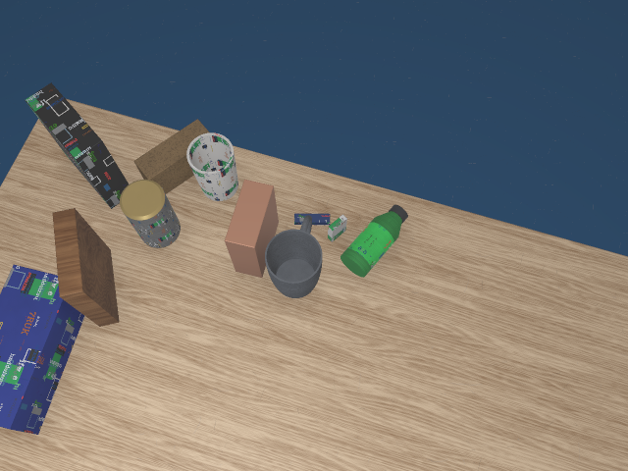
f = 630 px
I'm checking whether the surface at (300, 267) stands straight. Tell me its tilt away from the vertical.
~90 degrees.

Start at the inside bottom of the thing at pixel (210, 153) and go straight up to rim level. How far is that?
~4.1 inches.

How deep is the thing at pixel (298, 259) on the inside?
~3.9 inches.

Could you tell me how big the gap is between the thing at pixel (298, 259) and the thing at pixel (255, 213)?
~0.4 inches.

